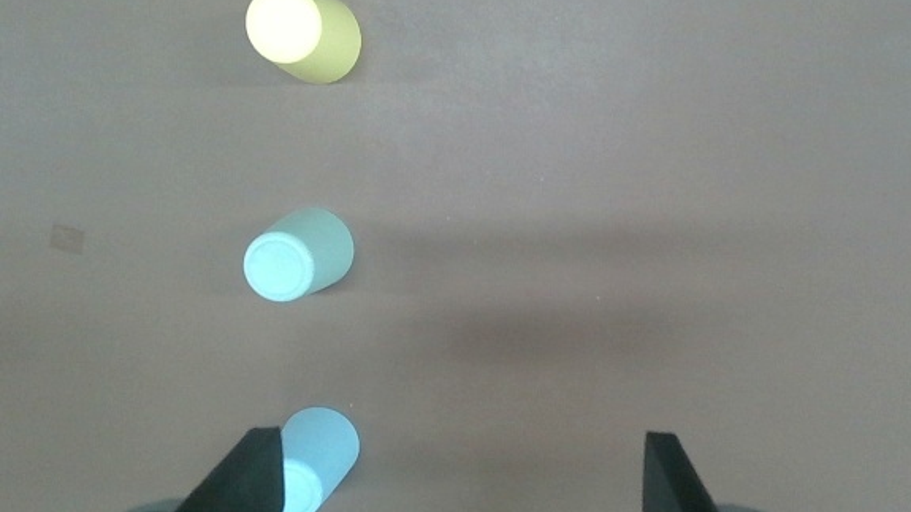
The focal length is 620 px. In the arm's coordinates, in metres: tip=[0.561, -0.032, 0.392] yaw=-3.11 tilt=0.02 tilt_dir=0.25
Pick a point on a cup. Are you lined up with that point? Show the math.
Cup: at (319, 435)
Going straight down, the gripper lands at: (504, 235)
Error right in the image: about -0.169 m
Error up in the image: about -0.176 m
Image right, in the arm's axes = (cos(yaw), sin(yaw)) = (cos(-3.11), sin(-3.11)) = (-1.000, -0.032)
Image up, in the arm's axes = (-sin(yaw), cos(yaw)) = (0.032, -1.000)
Move = error right * image right + error up * image up = -0.169 * (-1.000, -0.032) + (-0.176) * (0.032, -1.000) = (0.163, 0.181) m
Target = tip + move = (0.561, -0.032) + (0.163, 0.181) = (0.724, 0.149) m
Length of the move = sqrt(0.163^2 + 0.181^2) = 0.244 m
Lined up (within 0.02 m)? 0.244 >= 0.02, so no
